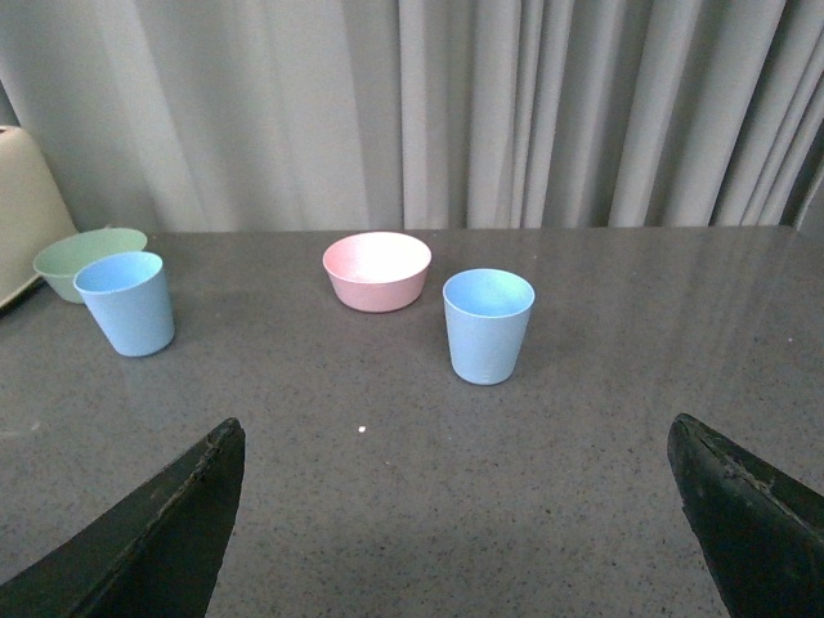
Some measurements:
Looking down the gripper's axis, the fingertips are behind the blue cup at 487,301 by thirteen inches.
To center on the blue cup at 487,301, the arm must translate right.
